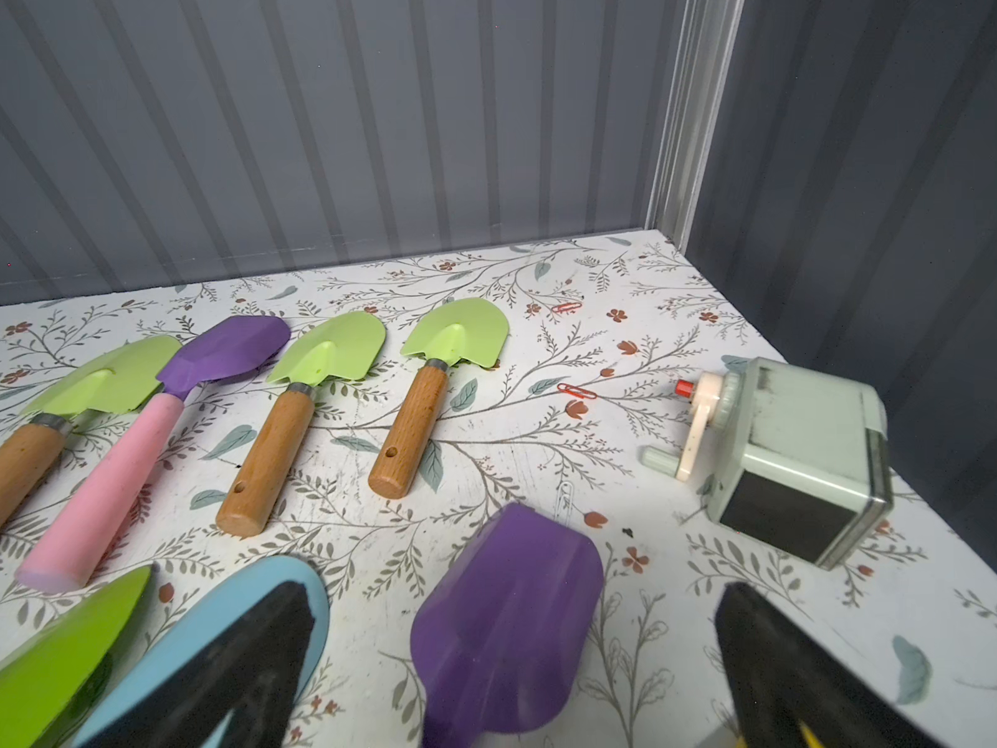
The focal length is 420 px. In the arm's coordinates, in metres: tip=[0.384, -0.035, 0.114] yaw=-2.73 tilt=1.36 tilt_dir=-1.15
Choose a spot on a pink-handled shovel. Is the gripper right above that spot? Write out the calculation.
Pink-handled shovel: at (508, 621)
Where the gripper would land: (521, 719)
Error right in the image: about -0.005 m
Error up in the image: about 0.028 m
Image right, in the arm's axes = (cos(yaw), sin(yaw)) = (cos(-2.73), sin(-2.73)) = (-0.916, -0.400)
Image up, in the arm's axes = (-sin(yaw), cos(yaw)) = (0.400, -0.916)
Move = error right * image right + error up * image up = -0.005 * (-0.916, -0.400) + 0.028 * (0.400, -0.916) = (0.016, -0.024) m
Goal = tip + move = (0.384, -0.035) + (0.016, -0.024) = (0.400, -0.059) m
Distance to move = sqrt(0.016^2 + (-0.024)^2) = 0.029 m
Lined up (within 0.02 m)? 0.029 >= 0.02, so no
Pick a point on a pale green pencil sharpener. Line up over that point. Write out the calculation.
Pale green pencil sharpener: at (793, 459)
Where the gripper would land: (521, 719)
Error right in the image: about 0.116 m
Error up in the image: about 0.077 m
Image right, in the arm's axes = (cos(yaw), sin(yaw)) = (cos(-2.73), sin(-2.73)) = (-0.916, -0.400)
Image up, in the arm's axes = (-sin(yaw), cos(yaw)) = (0.400, -0.916)
Move = error right * image right + error up * image up = 0.116 * (-0.916, -0.400) + 0.077 * (0.400, -0.916) = (-0.075, -0.117) m
Goal = tip + move = (0.384, -0.035) + (-0.075, -0.117) = (0.309, -0.152) m
Distance to move = sqrt((-0.075)^2 + (-0.117)^2) = 0.139 m
Lined up before moving (within 0.02 m)? 0.139 >= 0.02, so no
